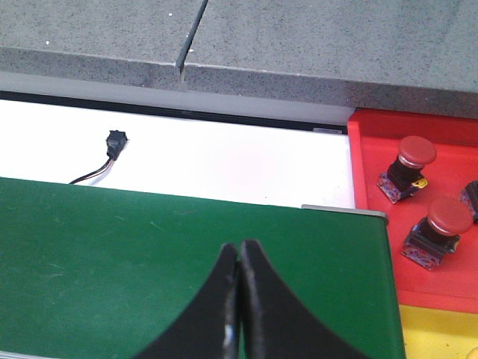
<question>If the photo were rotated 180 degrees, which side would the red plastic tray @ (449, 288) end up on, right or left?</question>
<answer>Left</answer>
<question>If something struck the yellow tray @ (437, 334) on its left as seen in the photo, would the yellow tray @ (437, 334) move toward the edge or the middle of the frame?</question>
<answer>The edge</answer>
